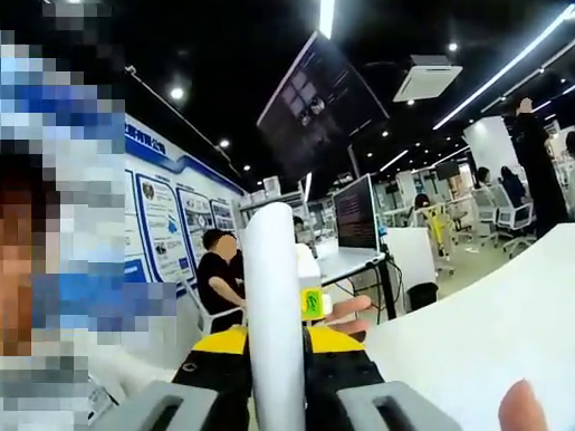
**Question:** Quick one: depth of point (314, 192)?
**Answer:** 5567mm.

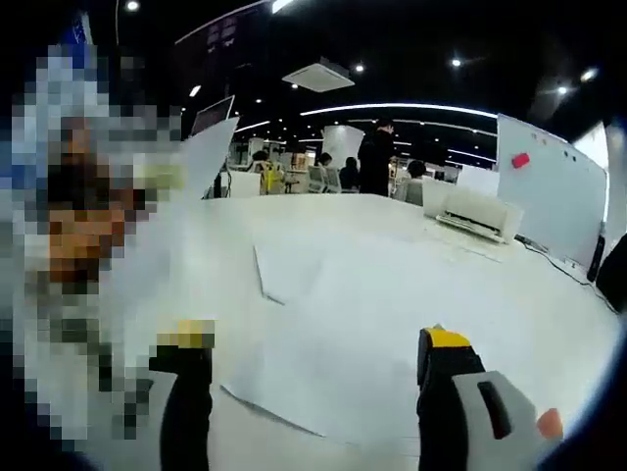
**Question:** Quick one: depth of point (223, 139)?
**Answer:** 194mm.

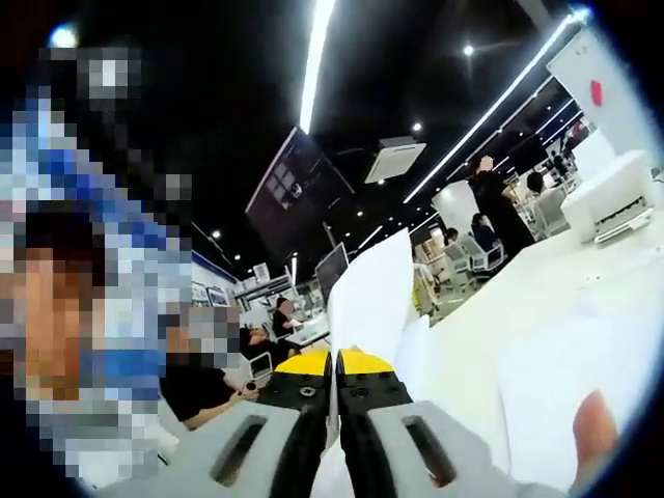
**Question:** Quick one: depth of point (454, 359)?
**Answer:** 353mm.

